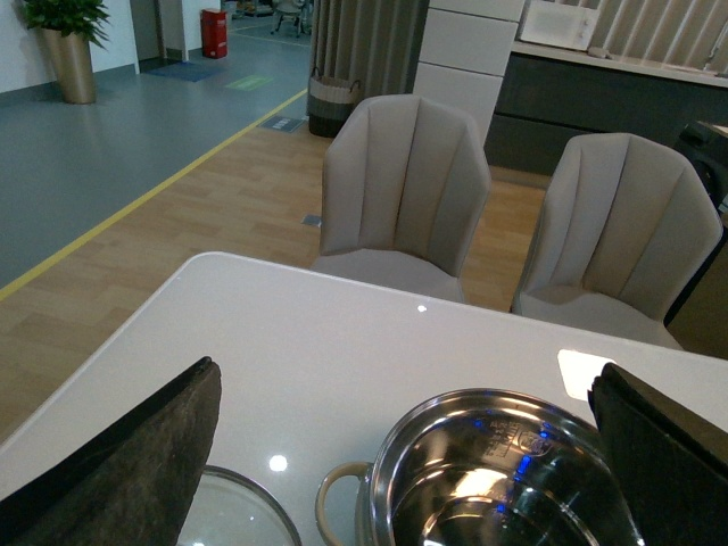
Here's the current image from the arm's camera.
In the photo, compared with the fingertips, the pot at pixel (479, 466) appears lower.
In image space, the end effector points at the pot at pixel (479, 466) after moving down.
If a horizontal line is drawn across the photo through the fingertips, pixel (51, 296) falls above it.
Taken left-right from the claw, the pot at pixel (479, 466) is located 9.7 cm right.
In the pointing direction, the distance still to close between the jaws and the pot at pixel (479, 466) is 19.3 cm.
